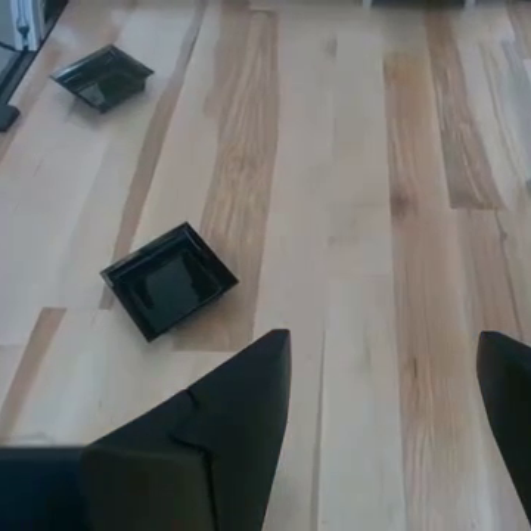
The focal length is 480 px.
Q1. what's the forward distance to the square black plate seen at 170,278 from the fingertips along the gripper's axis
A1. 188 mm

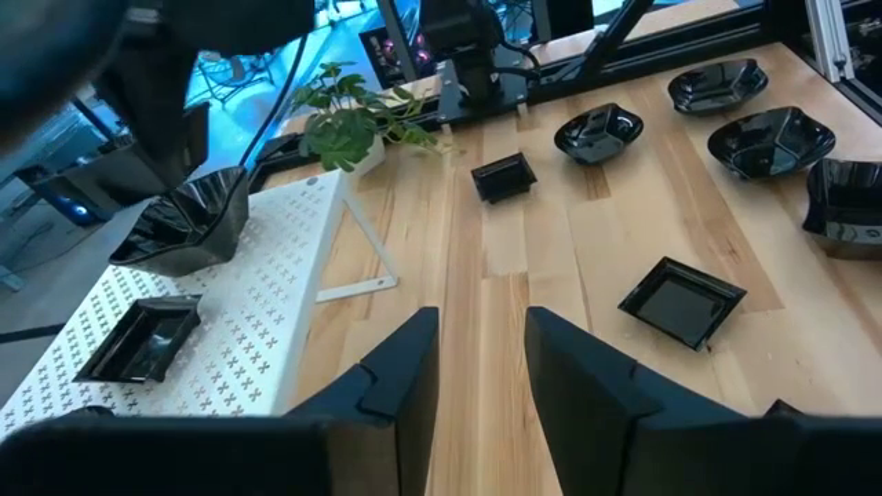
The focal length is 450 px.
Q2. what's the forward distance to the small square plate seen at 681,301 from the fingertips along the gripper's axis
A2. 204 mm

